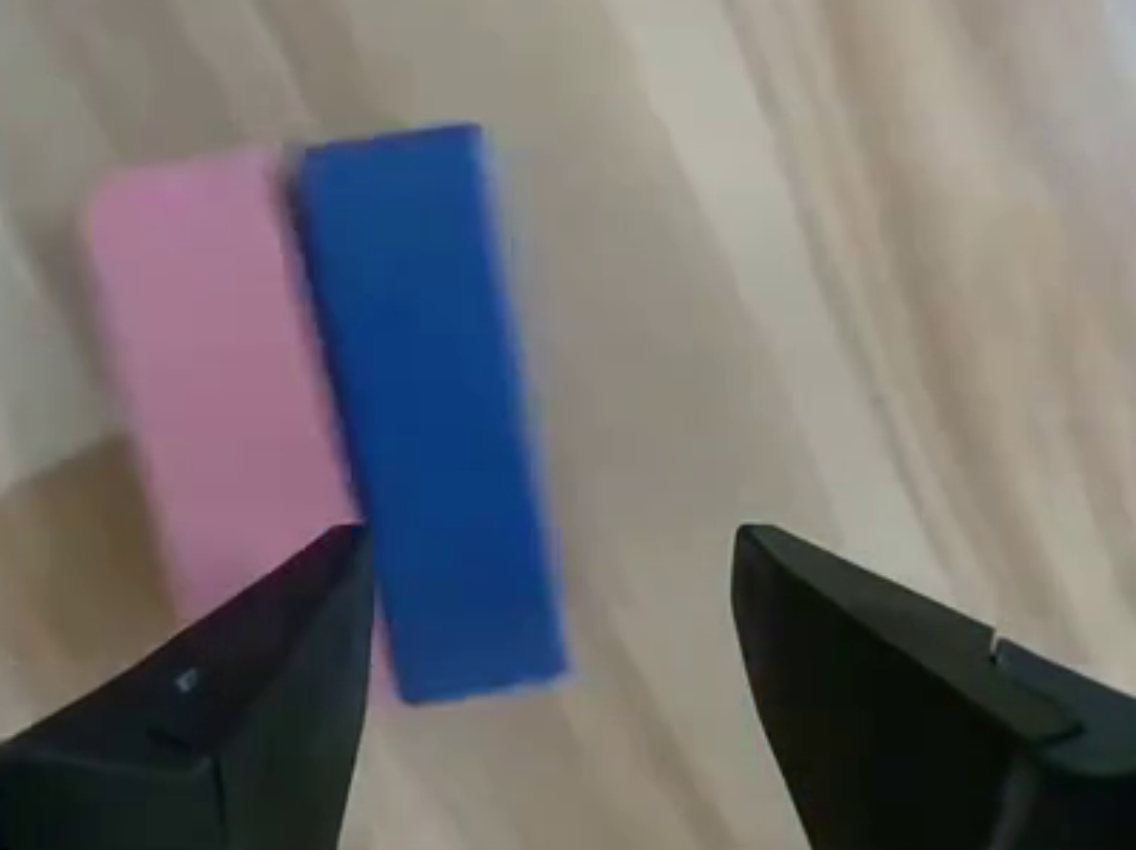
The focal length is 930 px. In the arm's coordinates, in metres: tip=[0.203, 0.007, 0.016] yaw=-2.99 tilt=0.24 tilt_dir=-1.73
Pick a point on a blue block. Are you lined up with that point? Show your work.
Blue block: pixel (429, 403)
Spot straight below the gripper: (553, 523)
Error right in the picture ≈ -0.017 m
Error up in the picture ≈ 0.017 m
Picture right, in the arm's axes = (cos(yaw), sin(yaw)) = (cos(-2.99), sin(-2.99)) = (-0.989, -0.151)
Picture up, in the arm's axes = (-sin(yaw), cos(yaw)) = (0.151, -0.989)
Move = error right × picture right + error up × picture up = -0.017 × (-0.989, -0.151) + 0.017 × (0.151, -0.989) = (0.019, -0.014) m
New position = tip + move = (0.203, 0.007) + (0.019, -0.014) = (0.222, -0.007) m
Length of the move = √(0.019² + (-0.014)²) = 0.024 m
Lined up (within 0.02 m)? 0.024 ≥ 0.02, so no
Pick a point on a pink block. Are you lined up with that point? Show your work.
Pink block: pixel (206, 357)
Spot straight below the gripper: (553, 523)
Error right in the picture ≈ -0.044 m
Error up in the picture ≈ 0.023 m
Picture right, in the arm's axes = (cos(yaw), sin(yaw)) = (cos(-2.99), sin(-2.99)) = (-0.989, -0.151)
Picture up, in the arm's axes = (-sin(yaw), cos(yaw)) = (0.151, -0.989)
Move = error right × picture right + error up × picture up = -0.044 × (-0.989, -0.151) + 0.023 × (0.151, -0.989) = (0.047, -0.016) m
New position = tip + move = (0.203, 0.007) + (0.047, -0.016) = (0.250, -0.009) m
Length of the move = √(0.047² + (-0.016)²) = 0.050 m
Lined up (within 0.02 m)? 0.050 ≥ 0.02, so no
